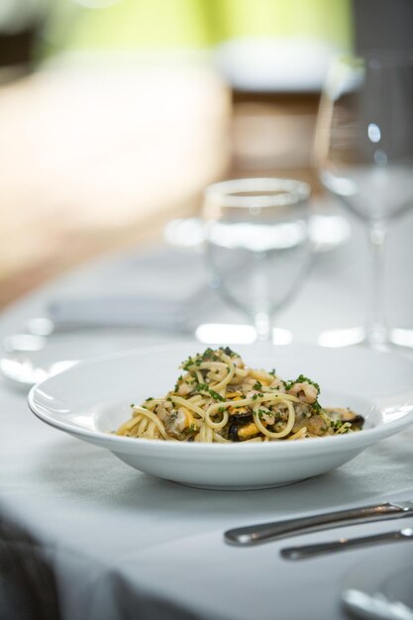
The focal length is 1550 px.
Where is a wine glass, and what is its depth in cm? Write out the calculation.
Position in the image: (257, 244)
Endpoints: (255, 178), (260, 339)
Apparent size = sqrt((260 - 255)^2 + (339 - 178)^2) = 161 px
Physical size: about 12.7 cm
Depth = focal length * physical size / apparent size = 1550 * 12.7 / 161 = 122.3 cm
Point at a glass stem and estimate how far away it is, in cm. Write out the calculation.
Position in the image: (376, 286)
Endpoints: (376, 347), (377, 222)
Apparent size = sqrt((377 - 376)^2 + (347 - 222)^2) = 125 px
Physical size: about 10.3 cm
Depth = focal length * physical size / apparent size = 1550 * 10.3 / 125 = 127.7 cm
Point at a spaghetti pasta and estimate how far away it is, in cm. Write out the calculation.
Position in the image: (235, 406)
Endpoints: (132, 406), (361, 418)
Apparent size = sqrt((361 - 132)^2 + (418 - 406)^2) = 229 px
Physical size: about 14.4 cm
Depth = focal length * physical size / apparent size = 1550 * 14.4 / 229 = 97.5 cm
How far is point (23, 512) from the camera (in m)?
0.94
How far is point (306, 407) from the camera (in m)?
0.97
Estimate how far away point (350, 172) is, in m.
1.26
